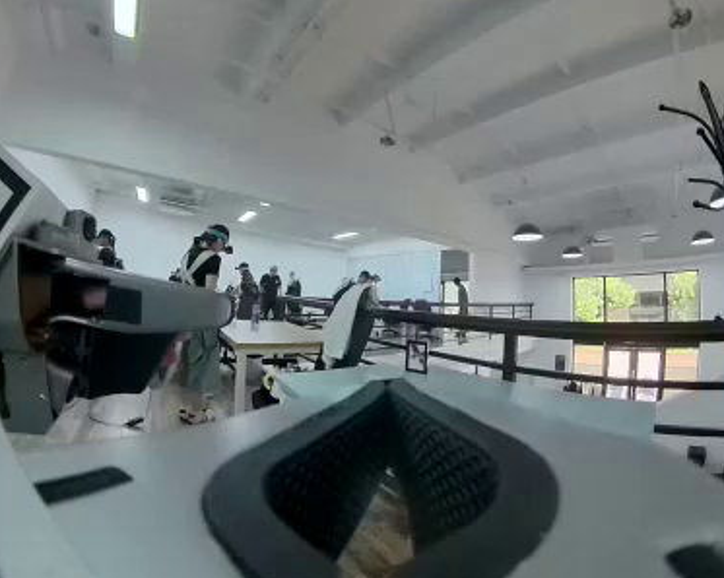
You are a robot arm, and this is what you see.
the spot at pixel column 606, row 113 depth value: 2.81 m
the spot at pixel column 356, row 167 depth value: 4.23 m
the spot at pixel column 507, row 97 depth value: 3.07 m
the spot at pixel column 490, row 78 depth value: 2.81 m
